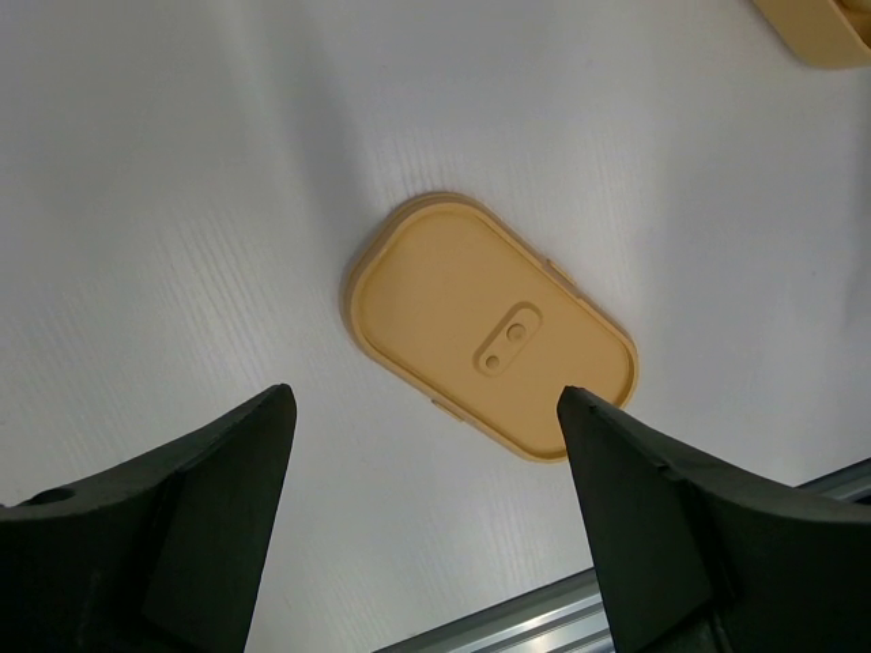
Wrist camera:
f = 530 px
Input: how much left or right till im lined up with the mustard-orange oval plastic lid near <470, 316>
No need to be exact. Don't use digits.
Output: nineteen millimetres to the right
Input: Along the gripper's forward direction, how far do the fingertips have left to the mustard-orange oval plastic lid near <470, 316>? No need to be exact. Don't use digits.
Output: one hundred fourteen millimetres
